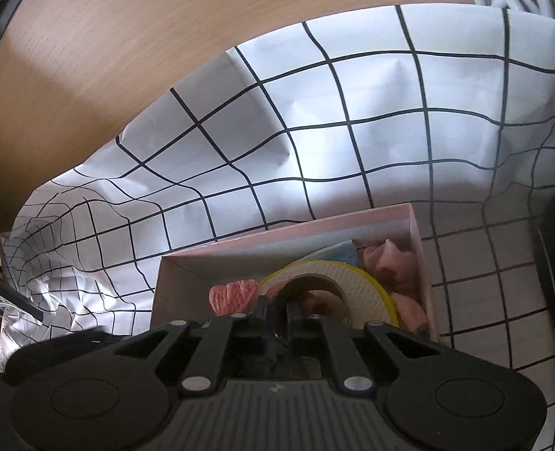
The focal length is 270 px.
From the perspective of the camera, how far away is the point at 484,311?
0.15 metres

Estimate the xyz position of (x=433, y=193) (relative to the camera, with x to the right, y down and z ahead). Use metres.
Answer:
(0.111, -0.024, 0.174)

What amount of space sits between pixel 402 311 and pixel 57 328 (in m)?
0.50

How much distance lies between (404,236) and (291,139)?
0.10m

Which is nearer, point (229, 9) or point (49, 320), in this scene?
point (229, 9)

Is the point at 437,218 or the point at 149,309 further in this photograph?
the point at 149,309

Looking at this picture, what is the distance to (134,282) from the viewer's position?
0.27 meters

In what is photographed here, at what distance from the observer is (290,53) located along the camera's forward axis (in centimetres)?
13.0

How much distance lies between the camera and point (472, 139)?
12.7 cm

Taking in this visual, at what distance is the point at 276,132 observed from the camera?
18.1 cm

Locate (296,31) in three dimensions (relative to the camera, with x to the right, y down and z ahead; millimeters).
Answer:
(9, -100, 116)

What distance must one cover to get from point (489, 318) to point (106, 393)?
220mm

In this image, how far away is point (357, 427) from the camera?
1.59 inches

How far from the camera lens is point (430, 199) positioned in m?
0.18

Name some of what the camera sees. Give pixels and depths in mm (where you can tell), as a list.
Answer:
- yellow-rimmed mesh pouch (362, 288)
- box (417, 248): 146 mm

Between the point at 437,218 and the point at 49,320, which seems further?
the point at 49,320

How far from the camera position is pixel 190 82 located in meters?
0.14

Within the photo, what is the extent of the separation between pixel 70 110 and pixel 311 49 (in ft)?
0.62
